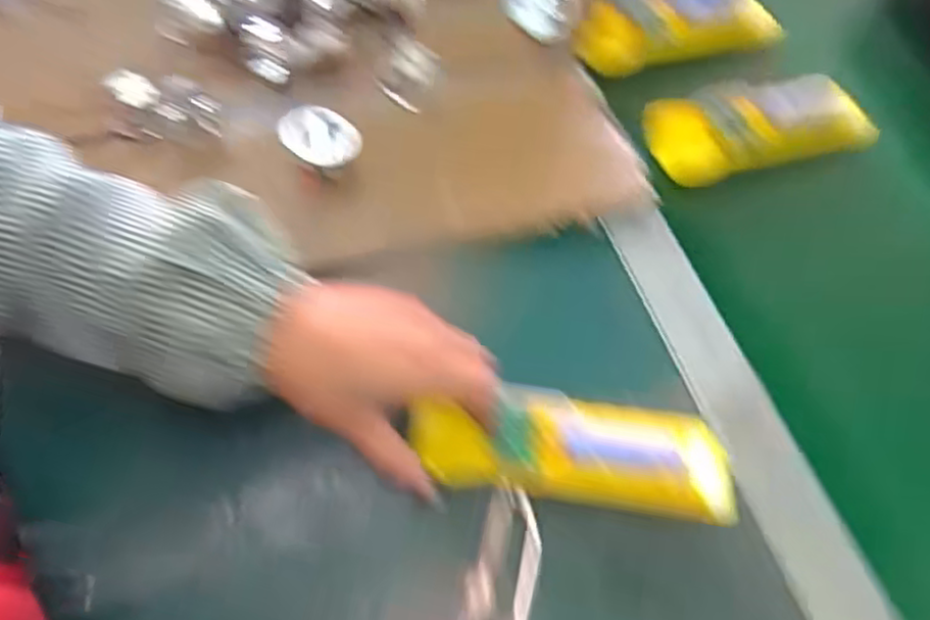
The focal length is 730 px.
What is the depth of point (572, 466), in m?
0.375
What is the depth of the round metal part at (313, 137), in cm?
49.3
